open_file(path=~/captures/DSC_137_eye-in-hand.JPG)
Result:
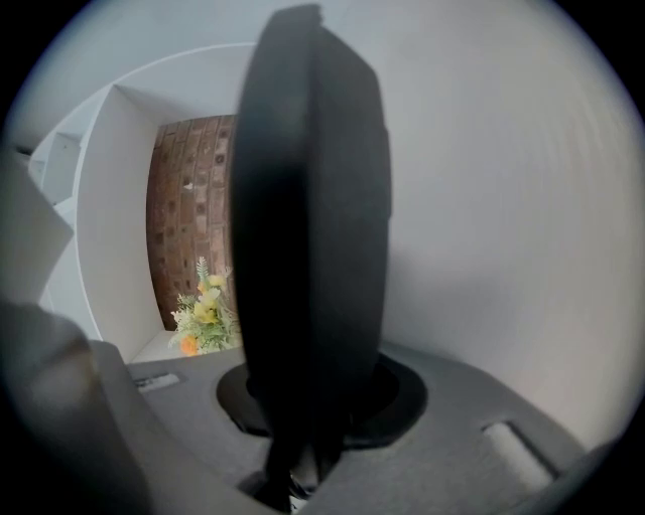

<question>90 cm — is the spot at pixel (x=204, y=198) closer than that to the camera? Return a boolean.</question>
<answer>true</answer>
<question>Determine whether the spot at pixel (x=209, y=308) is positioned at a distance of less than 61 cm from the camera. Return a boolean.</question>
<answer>true</answer>
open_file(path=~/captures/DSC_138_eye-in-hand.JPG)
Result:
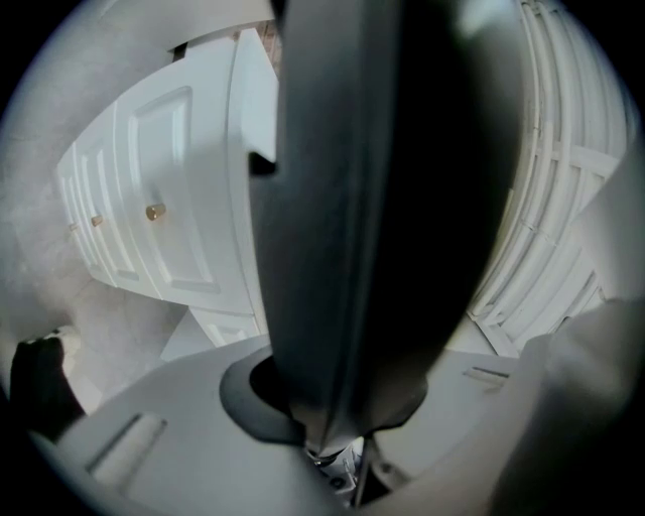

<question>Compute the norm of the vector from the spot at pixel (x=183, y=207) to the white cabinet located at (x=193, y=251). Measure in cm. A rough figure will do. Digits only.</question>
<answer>7</answer>
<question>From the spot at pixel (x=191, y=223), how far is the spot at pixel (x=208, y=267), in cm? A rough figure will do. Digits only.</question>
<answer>7</answer>
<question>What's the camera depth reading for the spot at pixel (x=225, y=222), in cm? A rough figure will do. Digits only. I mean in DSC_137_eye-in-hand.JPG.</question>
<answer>45</answer>
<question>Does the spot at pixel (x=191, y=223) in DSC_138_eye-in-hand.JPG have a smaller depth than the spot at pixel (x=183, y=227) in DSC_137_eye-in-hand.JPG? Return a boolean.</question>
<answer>true</answer>
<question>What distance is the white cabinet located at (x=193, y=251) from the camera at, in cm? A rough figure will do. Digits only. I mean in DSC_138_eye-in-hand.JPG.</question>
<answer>18</answer>
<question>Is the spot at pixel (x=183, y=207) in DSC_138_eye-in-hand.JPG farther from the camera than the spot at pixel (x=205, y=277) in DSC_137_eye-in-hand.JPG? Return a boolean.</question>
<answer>false</answer>
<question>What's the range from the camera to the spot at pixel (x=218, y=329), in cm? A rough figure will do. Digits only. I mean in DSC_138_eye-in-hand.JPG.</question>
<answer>28</answer>
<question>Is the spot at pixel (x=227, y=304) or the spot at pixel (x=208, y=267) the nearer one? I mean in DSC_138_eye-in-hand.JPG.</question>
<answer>spot at pixel (x=208, y=267)</answer>
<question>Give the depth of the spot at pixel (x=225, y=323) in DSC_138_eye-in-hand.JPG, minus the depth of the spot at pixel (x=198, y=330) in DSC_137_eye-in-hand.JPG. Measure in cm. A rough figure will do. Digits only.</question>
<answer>4</answer>
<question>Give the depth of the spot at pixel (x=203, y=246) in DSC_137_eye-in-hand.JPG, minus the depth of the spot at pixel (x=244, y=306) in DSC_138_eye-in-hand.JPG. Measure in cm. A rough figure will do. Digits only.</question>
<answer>19</answer>
